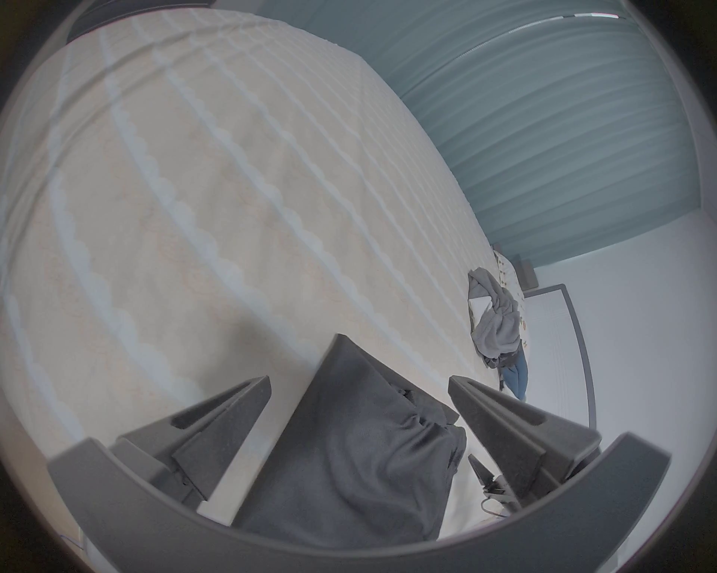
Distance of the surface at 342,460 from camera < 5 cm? no
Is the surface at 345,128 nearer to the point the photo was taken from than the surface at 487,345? yes
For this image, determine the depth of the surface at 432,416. about 21.7 cm
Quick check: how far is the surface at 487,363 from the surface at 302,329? about 55.0 cm
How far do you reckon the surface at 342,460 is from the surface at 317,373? about 8.1 cm
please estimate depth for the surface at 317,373 about 14.1 cm
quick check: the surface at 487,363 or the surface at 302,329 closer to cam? the surface at 302,329
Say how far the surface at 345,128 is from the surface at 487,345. about 55.7 cm
